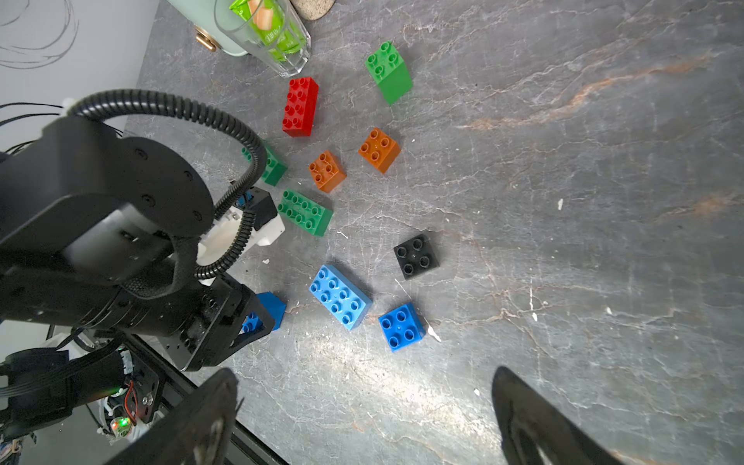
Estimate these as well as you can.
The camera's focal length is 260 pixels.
The range from the camera to the black square brick @ (415, 256) is 242 mm.
The range from the camera to the light blue oblong brick @ (340, 295) is 266 mm.
The range from the camera to the dark blue square brick @ (401, 326) is 240 mm.
Measured across, the black square brick @ (415, 256) comes to 34 mm.
